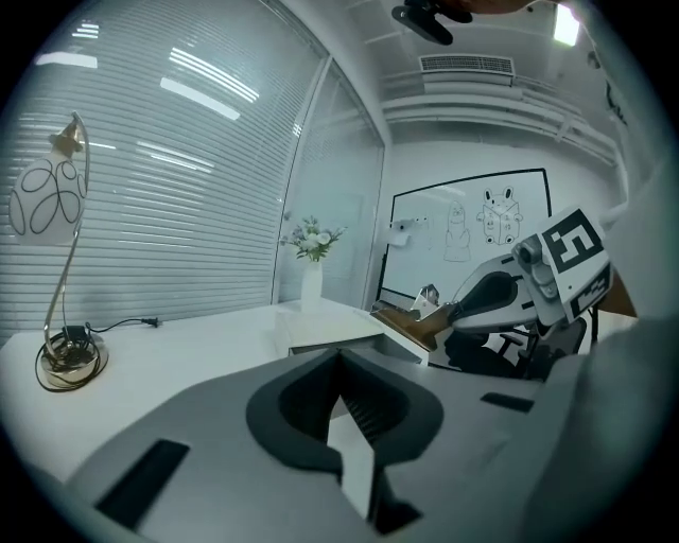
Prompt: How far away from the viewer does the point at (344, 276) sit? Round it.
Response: 1.20 meters.

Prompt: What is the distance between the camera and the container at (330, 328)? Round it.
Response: 0.36 meters.

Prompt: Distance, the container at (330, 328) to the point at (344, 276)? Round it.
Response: 0.85 meters.

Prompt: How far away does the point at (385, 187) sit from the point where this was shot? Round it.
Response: 1.61 meters.

